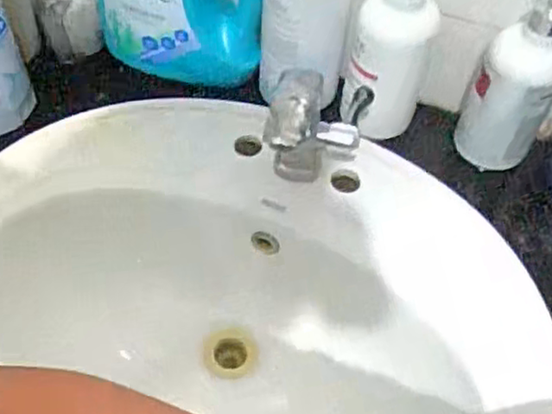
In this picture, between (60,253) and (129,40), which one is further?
(129,40)

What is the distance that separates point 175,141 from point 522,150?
0.332 m

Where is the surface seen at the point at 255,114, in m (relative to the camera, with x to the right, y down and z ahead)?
(-0.021, -0.092, 0.654)

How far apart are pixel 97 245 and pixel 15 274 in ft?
0.271

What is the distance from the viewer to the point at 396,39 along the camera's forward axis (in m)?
0.573

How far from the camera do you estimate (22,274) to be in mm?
611

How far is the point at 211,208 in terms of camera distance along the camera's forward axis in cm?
64.1

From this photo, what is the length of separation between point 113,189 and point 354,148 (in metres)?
0.238

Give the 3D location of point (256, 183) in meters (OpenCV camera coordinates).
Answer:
(-0.020, -0.023, 0.640)

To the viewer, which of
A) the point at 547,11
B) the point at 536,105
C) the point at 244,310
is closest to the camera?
the point at 547,11

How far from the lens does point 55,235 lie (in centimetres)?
61.7

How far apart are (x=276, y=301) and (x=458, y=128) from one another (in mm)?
243

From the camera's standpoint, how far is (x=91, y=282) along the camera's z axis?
639 millimetres

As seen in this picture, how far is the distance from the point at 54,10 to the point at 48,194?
0.203m

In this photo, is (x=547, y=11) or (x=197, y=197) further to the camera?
(x=197, y=197)

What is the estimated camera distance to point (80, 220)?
62.5cm

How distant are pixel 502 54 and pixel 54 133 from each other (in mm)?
425

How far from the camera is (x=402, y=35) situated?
22.46 inches

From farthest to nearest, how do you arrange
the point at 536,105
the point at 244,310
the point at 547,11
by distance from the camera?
the point at 244,310, the point at 536,105, the point at 547,11

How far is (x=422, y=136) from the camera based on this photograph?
690 mm

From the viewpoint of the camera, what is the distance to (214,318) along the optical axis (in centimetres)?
67.6

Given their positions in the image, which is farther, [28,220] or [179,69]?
[179,69]

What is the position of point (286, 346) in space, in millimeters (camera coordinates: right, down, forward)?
(9, 140, 669)
